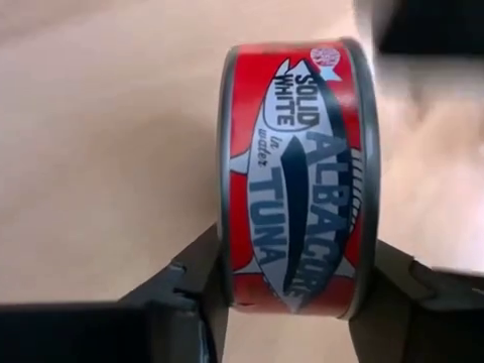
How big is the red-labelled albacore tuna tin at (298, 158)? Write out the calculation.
Physical span: about 6.7 cm
Edges: (298, 44), (298, 313)
Span in pixels = 313 - 44 = 269 px
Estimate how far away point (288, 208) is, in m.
0.071
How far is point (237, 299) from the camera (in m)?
0.082
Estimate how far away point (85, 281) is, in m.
0.114
